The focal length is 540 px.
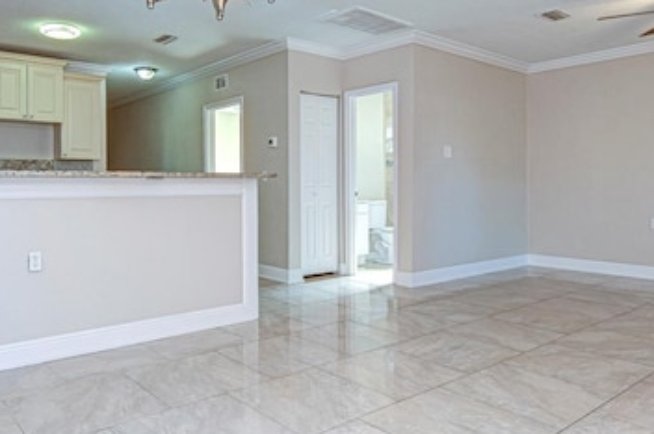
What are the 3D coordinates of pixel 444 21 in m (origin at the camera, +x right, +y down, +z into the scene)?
(1.06, -1.83, 5.04)

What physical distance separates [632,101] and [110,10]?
5550mm

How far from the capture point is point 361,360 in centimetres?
331

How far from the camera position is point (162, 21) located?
185 inches

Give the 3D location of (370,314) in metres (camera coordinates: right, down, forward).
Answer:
(0.32, 0.77, 4.48)

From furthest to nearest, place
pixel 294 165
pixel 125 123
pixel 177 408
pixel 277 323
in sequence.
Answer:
pixel 125 123
pixel 294 165
pixel 277 323
pixel 177 408

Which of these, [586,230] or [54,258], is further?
[586,230]

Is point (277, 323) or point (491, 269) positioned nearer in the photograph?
point (277, 323)

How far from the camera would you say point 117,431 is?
225cm

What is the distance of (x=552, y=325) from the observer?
168 inches

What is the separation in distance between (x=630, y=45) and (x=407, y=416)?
5353mm

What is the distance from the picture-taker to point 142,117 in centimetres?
803

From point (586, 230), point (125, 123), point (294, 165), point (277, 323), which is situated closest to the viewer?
point (277, 323)

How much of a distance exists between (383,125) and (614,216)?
3.34 meters

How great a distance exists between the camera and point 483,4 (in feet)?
15.1

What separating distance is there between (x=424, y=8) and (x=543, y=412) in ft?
10.9

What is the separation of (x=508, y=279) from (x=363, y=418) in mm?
4083

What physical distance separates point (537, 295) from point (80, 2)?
481 centimetres

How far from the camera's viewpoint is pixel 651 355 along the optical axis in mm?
3625

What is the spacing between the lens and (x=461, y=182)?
616 centimetres

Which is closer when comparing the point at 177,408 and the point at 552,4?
the point at 177,408

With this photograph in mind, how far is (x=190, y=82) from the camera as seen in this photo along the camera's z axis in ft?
22.9

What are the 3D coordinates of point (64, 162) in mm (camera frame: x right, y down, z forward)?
(-3120, -650, 5990)
